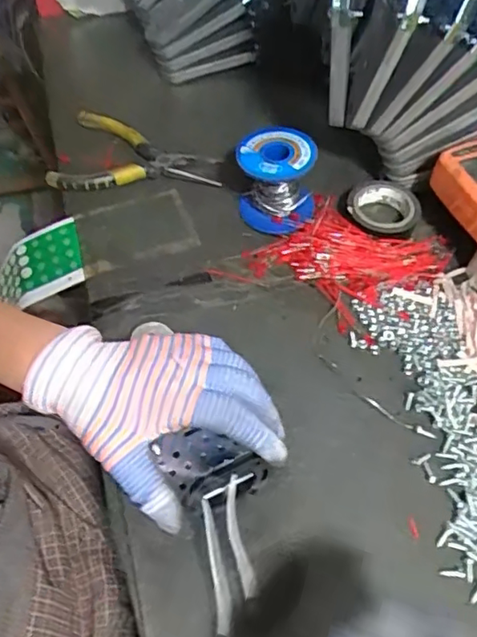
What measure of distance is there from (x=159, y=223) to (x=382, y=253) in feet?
0.614

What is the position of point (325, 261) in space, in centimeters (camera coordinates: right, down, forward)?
(6.9, -4.6, 46.6)

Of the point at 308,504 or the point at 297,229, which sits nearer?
the point at 308,504

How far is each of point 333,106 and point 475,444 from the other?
26.9 cm

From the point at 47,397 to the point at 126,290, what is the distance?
0.125 m

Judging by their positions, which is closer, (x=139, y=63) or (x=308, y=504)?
(x=308, y=504)

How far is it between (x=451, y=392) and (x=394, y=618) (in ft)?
0.653

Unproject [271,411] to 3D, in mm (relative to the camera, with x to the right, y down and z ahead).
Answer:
(20, 57, 360)

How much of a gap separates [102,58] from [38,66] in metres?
0.075

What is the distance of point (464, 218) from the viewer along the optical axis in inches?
17.83

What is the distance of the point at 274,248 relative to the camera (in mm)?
477

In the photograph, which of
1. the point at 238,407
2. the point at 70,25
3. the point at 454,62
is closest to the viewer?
the point at 238,407

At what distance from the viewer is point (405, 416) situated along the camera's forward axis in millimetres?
408

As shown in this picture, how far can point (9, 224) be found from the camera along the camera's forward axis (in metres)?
1.467

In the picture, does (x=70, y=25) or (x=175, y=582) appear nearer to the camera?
(x=175, y=582)

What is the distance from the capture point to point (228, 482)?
1.177ft

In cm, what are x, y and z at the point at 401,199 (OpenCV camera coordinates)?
(14.1, -10.3, 50.2)

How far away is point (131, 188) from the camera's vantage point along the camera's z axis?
51.1cm

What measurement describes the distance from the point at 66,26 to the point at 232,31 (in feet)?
0.710

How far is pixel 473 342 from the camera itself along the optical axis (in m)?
0.431

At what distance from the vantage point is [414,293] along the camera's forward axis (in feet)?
1.500

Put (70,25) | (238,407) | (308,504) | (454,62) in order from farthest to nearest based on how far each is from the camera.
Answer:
(70,25) > (454,62) > (308,504) > (238,407)

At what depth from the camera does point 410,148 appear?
479 mm
